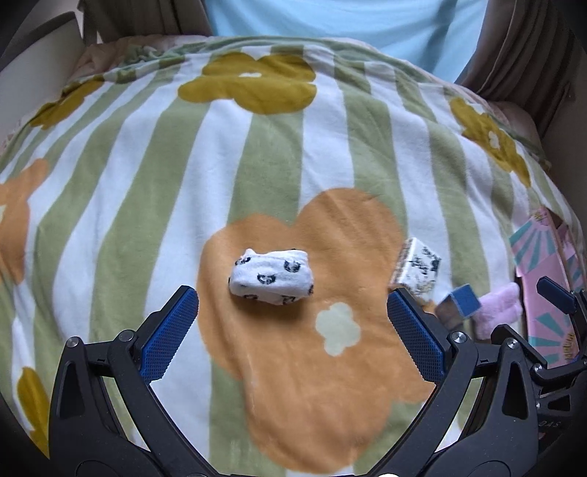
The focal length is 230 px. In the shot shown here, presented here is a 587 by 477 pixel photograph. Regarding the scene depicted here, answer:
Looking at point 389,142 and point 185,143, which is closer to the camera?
point 185,143

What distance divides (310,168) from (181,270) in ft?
0.591

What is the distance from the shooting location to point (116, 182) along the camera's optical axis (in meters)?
0.220

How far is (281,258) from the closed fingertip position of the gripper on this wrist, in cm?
5.3

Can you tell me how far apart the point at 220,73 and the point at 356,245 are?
16.38 inches

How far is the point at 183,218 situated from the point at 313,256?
0.137m

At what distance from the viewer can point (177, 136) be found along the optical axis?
25.5cm

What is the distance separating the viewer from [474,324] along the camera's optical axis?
0.616ft

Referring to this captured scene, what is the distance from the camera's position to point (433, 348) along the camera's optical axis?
2.43 inches

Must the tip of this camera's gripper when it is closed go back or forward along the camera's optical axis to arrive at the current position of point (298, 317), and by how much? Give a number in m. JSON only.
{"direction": "forward", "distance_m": 0.060}

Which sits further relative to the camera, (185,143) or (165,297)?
(185,143)

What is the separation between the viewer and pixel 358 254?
227 mm

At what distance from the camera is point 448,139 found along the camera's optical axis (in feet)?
0.969

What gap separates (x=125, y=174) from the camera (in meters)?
0.226

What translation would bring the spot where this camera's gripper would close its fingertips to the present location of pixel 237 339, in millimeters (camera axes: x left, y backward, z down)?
(46, -34, 59)

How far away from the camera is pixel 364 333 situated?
18.8cm

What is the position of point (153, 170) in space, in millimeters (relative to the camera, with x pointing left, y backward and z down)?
(171, -233, -68)

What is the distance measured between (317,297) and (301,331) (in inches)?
1.42

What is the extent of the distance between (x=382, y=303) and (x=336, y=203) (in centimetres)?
11.8

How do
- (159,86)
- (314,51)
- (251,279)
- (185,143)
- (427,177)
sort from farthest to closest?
(314,51) > (159,86) > (427,177) > (185,143) > (251,279)

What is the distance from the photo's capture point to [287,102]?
0.995 feet

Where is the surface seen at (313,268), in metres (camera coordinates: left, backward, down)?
(-0.020, -0.216, 0.042)

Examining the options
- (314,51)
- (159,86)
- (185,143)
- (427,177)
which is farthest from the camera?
(314,51)

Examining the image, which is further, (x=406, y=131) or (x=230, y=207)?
(x=406, y=131)

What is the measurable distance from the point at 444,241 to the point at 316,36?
0.862 meters

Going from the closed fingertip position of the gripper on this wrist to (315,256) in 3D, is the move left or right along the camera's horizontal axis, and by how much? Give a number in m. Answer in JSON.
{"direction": "right", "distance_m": 0.022}

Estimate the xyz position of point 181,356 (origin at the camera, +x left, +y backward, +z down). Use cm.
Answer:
(9.4, -15.0, 11.1)
